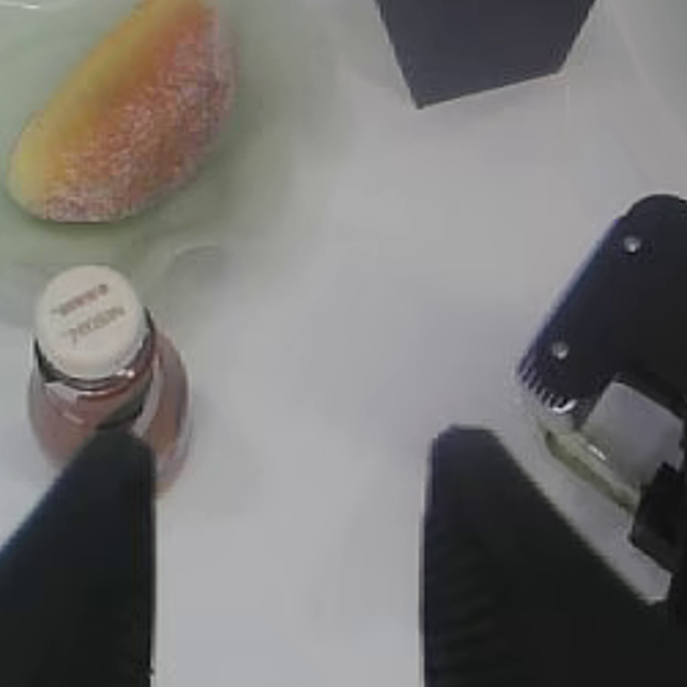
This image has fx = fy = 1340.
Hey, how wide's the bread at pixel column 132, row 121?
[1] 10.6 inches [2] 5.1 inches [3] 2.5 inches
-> [3]
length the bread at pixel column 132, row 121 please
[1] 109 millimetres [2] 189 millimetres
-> [1]
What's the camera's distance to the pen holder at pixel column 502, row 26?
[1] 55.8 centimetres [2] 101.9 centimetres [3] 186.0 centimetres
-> [1]
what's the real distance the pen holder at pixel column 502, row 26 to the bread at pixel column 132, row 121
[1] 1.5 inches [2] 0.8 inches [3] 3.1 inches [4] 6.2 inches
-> [4]
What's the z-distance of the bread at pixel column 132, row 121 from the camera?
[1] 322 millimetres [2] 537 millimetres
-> [2]
